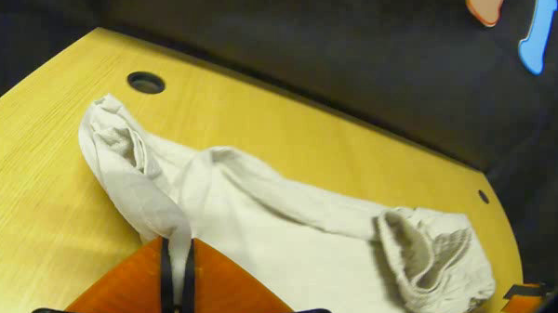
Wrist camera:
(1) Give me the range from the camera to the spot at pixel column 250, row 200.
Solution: 27.2 centimeters
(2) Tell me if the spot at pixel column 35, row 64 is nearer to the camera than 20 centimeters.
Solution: no
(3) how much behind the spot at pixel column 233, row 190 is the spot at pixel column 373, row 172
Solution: 18.6 centimeters
